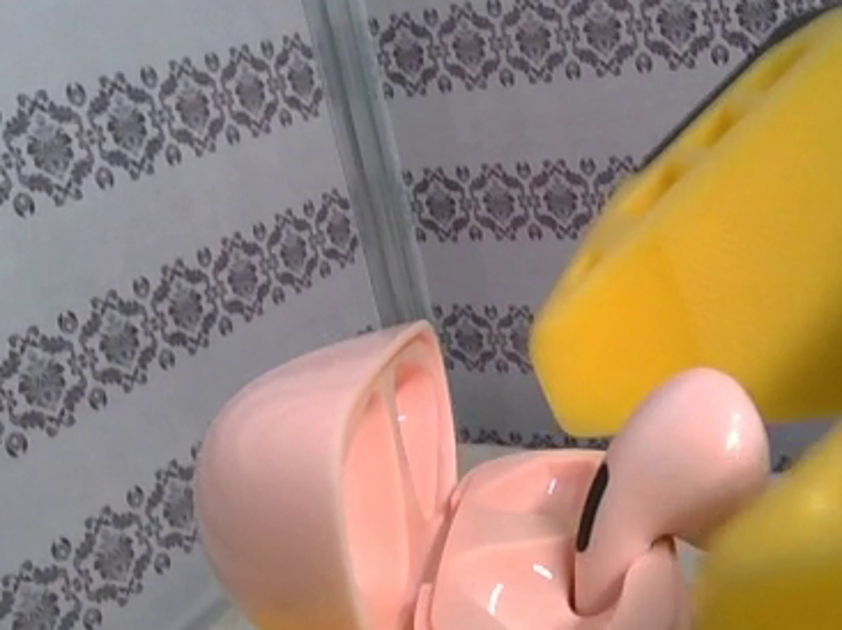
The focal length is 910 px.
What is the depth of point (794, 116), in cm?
11.3
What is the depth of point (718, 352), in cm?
11.6
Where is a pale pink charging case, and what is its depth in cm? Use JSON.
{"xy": [343, 536], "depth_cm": 6.1}
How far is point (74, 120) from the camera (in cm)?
57.8
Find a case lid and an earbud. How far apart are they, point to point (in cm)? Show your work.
Case lid: at (327, 465), depth ≈ 6.2 cm
Earbud: at (686, 465), depth ≈ 7.2 cm
Offset in the image plane ≈ 2.6 cm
Depth offset = 7.2 - 6.2 = 1.0 cm
Total distance = sqrt(offset in the image plane^2 + depth offset^2) = sqrt(2.6^2 + 1.0^2) = 2.8 cm
